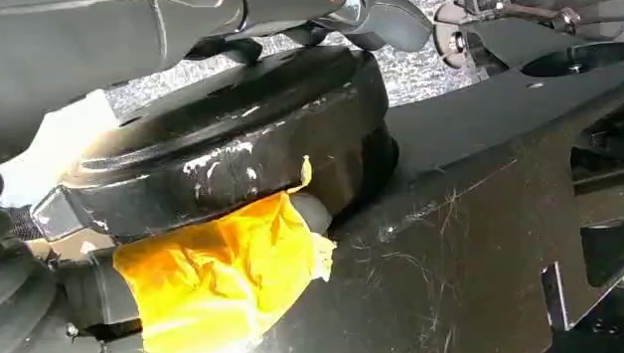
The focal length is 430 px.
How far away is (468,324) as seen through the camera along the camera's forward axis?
155mm

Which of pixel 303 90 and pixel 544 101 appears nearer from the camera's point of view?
pixel 303 90

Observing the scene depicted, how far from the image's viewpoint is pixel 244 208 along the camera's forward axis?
0.115 m

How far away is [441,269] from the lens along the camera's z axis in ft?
0.474

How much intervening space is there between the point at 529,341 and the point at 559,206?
5.6 centimetres

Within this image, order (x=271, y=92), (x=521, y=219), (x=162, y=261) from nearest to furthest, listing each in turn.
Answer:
(x=162, y=261), (x=271, y=92), (x=521, y=219)

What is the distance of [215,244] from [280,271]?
18mm

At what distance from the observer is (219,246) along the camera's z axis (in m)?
0.105

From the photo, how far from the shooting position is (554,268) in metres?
0.172

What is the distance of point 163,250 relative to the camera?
102mm

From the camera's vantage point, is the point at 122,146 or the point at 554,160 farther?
the point at 554,160

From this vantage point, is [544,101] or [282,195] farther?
[544,101]

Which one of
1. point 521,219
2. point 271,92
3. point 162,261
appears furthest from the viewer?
point 521,219

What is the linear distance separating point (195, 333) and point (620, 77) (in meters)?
0.193

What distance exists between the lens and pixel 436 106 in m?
0.204

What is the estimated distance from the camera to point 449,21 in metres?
0.552

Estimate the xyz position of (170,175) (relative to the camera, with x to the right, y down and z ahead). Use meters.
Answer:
(-0.038, 0.000, 0.114)

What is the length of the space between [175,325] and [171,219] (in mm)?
32

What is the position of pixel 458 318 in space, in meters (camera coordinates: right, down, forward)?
(0.052, 0.051, 0.153)

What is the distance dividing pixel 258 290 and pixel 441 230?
0.067 meters

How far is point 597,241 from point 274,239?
7.06 inches

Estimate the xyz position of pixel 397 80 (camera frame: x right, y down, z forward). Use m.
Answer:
(0.130, -0.146, 0.646)

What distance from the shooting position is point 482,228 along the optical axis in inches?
5.87
